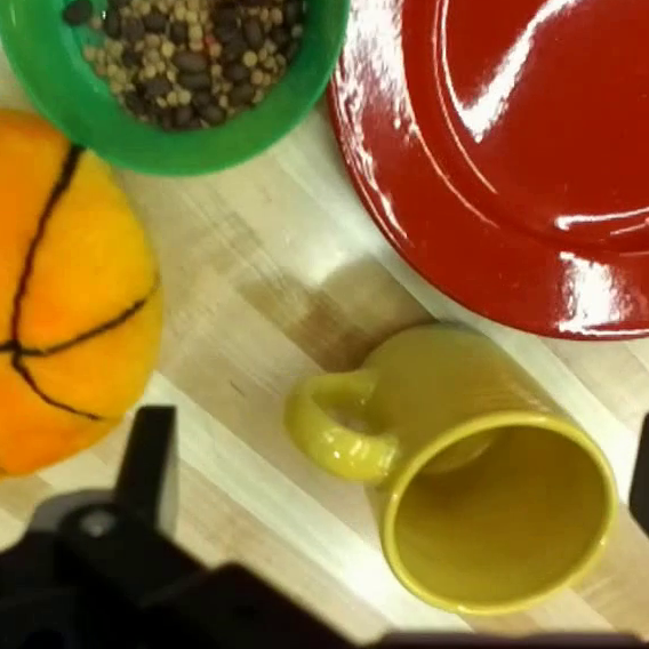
For the yellow cup, the width is 3 inches.
In the real world, the longest dimension of the yellow cup is about 5 inches.
The camera is separated from the red plate by 14 inches.
By my estimate, the yellow cup is 12 inches from the camera.
The z-distance from the camera to the handle is 12 inches.
